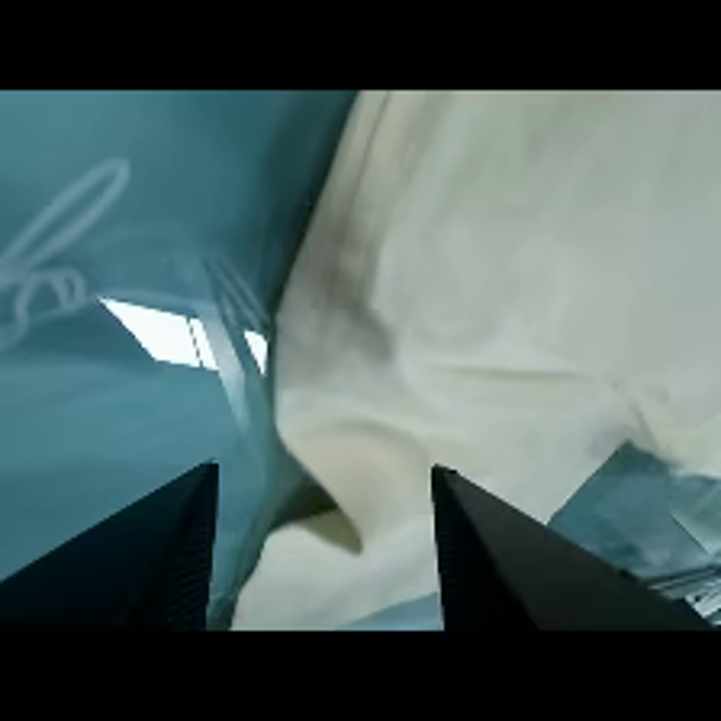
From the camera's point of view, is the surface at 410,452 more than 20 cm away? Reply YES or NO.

YES.

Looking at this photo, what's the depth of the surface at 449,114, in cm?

About 17.8 cm.

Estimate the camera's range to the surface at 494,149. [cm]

About 19.2 cm.

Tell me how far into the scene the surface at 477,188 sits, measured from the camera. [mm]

About 198 mm.

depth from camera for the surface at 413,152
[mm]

About 181 mm.

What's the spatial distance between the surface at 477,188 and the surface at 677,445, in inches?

About 11.3 in.

